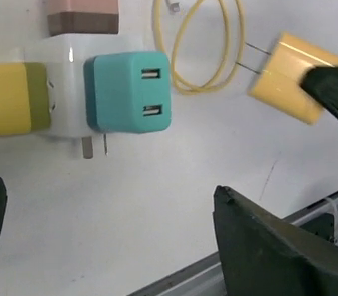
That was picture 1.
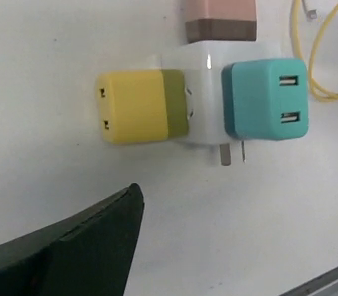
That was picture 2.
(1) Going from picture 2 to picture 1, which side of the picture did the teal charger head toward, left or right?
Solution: left
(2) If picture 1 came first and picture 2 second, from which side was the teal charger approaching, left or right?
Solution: left
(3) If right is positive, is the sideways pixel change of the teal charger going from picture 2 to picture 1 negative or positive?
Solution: negative
